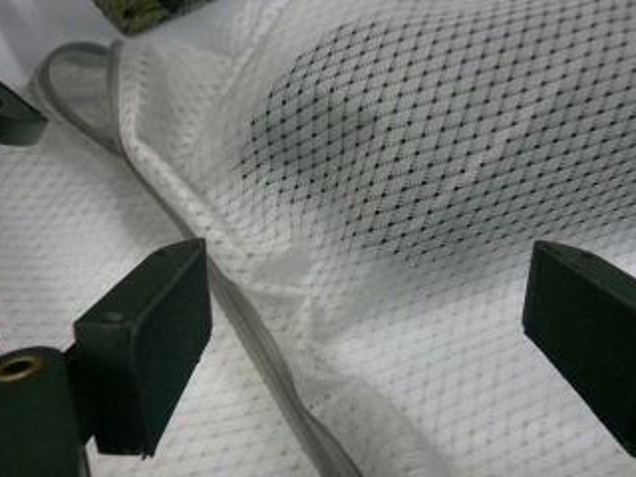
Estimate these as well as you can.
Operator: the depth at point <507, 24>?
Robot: 156 mm
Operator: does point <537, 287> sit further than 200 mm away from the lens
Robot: no
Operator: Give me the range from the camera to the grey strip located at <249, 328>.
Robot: 178 mm
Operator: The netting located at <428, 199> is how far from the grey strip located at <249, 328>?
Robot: 90 mm
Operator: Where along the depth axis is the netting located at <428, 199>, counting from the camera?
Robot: 176 mm
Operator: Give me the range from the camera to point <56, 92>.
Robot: 245 mm
